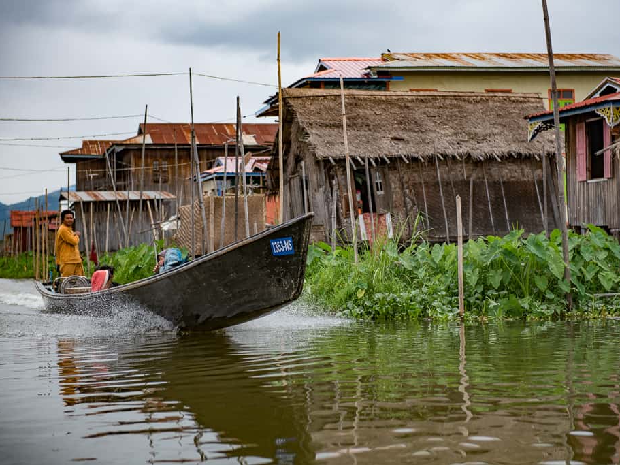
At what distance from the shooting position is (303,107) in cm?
1964

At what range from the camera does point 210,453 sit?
399 cm

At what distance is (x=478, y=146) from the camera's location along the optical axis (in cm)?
1951

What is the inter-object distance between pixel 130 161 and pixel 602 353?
32.5 metres

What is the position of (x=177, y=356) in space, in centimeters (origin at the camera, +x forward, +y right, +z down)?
(792, -131, 123)

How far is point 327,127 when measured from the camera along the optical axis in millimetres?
19156

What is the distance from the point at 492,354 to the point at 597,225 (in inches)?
339

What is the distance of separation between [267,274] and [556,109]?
4795mm

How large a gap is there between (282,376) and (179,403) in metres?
1.22

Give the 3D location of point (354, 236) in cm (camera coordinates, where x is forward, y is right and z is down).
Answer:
(1260, 70, 6)

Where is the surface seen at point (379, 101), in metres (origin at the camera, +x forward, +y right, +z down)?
(20.92, 1.82, -3.45)

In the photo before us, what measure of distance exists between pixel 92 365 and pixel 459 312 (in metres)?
5.50

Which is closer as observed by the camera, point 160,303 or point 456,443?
point 456,443

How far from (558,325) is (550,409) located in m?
5.64

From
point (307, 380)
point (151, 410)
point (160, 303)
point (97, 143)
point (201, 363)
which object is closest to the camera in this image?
point (151, 410)

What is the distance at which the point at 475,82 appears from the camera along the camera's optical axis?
27.4 meters

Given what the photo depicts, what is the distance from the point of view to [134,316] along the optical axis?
10.5 meters

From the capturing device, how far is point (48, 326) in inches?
451

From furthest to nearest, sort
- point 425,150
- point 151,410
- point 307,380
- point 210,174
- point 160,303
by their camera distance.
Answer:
point 210,174 → point 425,150 → point 160,303 → point 307,380 → point 151,410

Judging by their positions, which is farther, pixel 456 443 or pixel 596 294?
pixel 596 294

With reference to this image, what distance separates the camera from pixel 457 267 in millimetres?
11771

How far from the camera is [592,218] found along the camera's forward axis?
50.1 ft

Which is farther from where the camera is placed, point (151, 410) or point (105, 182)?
point (105, 182)
